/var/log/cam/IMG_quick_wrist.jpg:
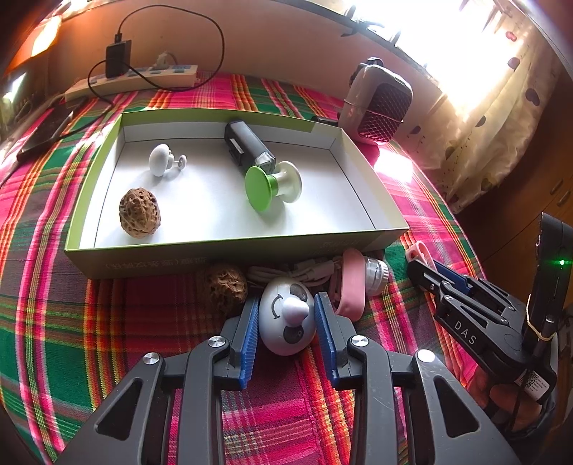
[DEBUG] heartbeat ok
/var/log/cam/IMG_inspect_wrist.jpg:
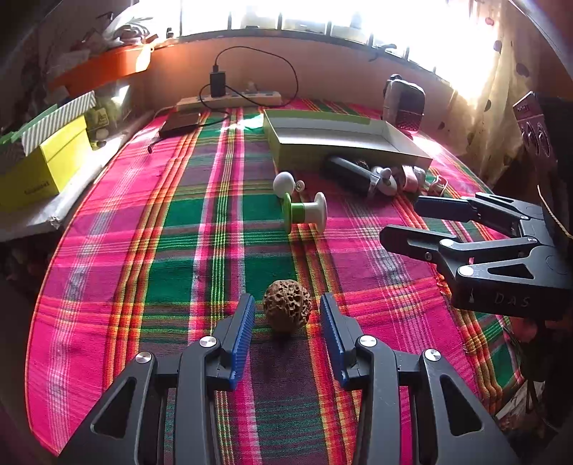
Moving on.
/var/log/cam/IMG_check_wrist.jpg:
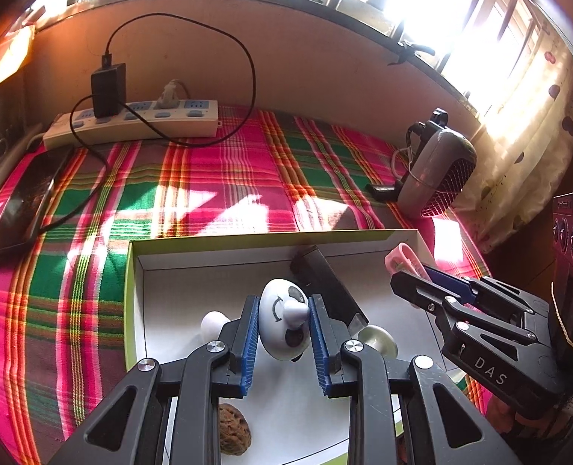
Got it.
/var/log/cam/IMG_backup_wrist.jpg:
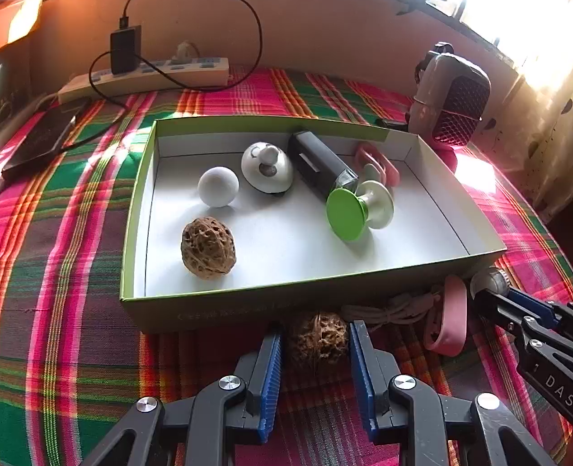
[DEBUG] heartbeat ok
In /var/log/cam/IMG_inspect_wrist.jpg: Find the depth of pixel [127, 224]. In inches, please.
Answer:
6.9
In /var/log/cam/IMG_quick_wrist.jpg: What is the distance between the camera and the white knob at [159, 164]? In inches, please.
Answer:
5.4
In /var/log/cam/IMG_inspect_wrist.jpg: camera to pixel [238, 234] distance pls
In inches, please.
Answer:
7.1
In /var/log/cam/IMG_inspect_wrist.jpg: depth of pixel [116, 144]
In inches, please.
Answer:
12.6
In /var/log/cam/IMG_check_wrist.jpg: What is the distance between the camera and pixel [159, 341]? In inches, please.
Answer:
4.4
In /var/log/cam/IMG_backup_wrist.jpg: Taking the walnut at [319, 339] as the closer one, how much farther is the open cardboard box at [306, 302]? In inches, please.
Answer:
0.9
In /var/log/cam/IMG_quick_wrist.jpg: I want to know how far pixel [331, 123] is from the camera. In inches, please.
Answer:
12.3
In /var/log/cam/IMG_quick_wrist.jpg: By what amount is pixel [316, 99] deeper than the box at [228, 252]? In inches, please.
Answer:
11.0
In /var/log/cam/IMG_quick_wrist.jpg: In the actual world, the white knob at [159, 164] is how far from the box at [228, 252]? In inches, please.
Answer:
3.6
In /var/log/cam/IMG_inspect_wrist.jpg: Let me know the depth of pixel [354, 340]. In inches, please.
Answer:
3.1
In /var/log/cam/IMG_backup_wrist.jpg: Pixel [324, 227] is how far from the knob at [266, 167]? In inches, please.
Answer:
2.2
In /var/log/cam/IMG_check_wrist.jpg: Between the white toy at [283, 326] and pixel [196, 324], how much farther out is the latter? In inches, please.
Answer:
0.8
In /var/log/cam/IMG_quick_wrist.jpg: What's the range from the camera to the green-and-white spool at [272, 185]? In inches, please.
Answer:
5.9
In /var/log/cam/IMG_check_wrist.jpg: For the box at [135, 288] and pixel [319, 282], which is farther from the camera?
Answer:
pixel [319, 282]
